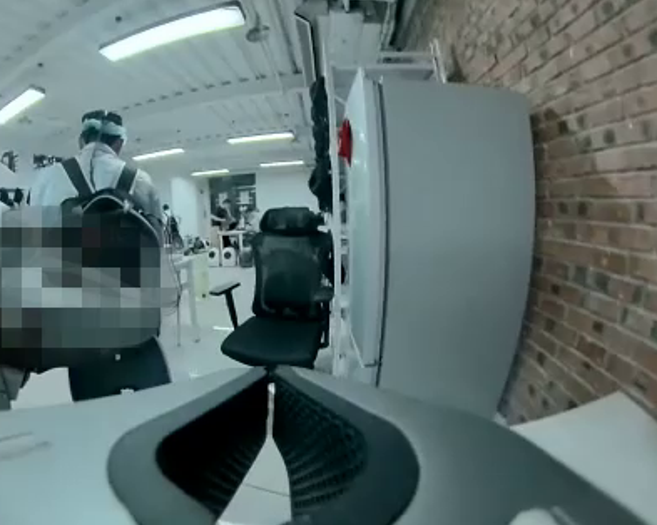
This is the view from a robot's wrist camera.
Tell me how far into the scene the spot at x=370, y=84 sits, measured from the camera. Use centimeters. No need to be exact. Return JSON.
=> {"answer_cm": 59}
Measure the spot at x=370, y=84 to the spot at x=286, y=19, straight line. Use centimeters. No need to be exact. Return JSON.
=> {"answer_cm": 199}
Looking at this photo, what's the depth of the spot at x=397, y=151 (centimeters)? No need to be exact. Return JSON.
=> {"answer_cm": 64}
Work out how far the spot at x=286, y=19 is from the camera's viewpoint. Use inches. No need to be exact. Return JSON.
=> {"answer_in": 64}
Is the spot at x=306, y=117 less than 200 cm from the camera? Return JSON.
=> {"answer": false}
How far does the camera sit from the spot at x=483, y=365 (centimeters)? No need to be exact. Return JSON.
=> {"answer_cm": 77}
